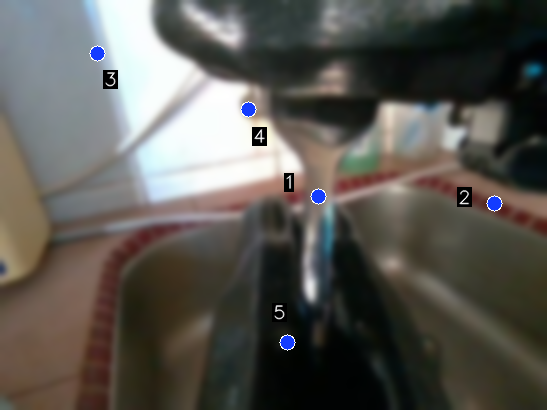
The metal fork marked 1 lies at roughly seventy-six millimetres from the camera.
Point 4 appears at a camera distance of four hundred sixty-one millimetres.
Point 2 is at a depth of three hundred ninety-one millimetres.
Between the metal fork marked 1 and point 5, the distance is thirty-two millimetres.
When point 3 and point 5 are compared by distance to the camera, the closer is point 5.
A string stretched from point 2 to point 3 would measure four hundred eighty-one millimetres.
